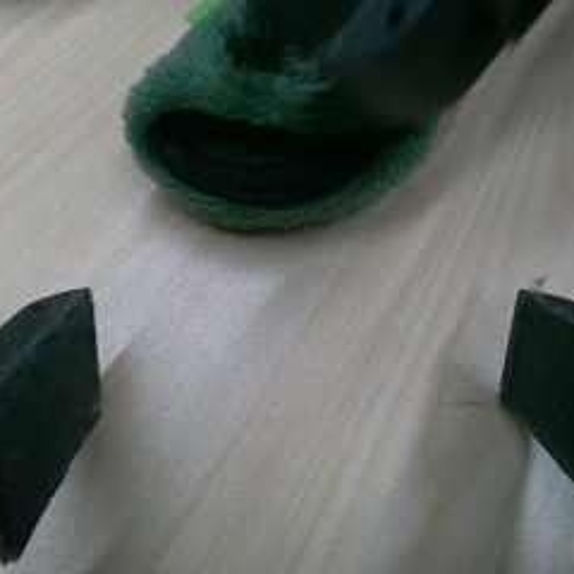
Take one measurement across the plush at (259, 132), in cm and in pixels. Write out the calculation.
Actual size ≈ 5.4 cm
Edge pixels: (152, 66), (369, 200)
Apparent size = √((369 − 152)² + (200 − 66)²) = 255 px
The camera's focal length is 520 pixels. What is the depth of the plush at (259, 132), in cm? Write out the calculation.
Distance from the camera = focal length × actual size / apparent size = 520 × 5.4 / 255 = 11.0 cm
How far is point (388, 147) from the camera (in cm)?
10.9
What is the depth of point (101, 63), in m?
0.15
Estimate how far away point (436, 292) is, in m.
0.11
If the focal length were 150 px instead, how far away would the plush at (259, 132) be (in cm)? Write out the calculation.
Distance from the camera = focal length × actual size / apparent size = 150 × 5.4 / 255 = 3.2 cm
